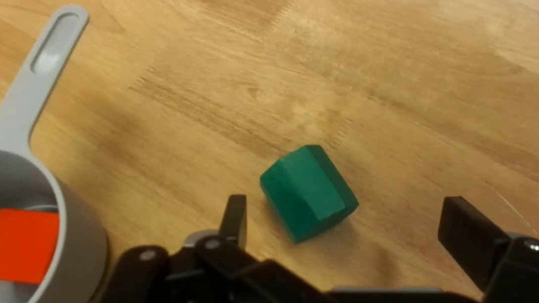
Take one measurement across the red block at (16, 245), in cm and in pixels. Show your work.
Actual size ~ 3.3 cm
Endpoints: (12, 281), (22, 209)
Size in pixels = sqrt((22 - 12)**2 + (281 - 209)**2) = 73 px
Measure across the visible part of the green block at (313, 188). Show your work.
Actual size ~ 3.7 cm
Endpoints: (275, 211), (339, 173)
Size in pixels = sqrt((339 - 275)**2 + (211 - 173)**2) = 74 px
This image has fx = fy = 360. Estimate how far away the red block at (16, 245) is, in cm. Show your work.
Depth = focal length * actual size / size in pixels = 360 * 3.3 / 73 = 16.3 cm
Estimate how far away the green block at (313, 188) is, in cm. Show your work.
Depth = focal length * actual size / size in pixels = 360 * 3.7 / 74 = 18.0 cm
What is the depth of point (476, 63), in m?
0.244
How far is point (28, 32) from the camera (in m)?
0.252
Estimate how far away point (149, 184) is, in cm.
21.2
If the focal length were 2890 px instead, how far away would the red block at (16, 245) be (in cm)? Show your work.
Depth = focal length * actual size / size in pixels = 2890 * 3.3 / 73 = 130.6 cm
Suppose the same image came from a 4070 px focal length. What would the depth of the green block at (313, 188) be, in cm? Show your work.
Depth = focal length * actual size / size in pixels = 4070 * 3.7 / 74 = 203.5 cm
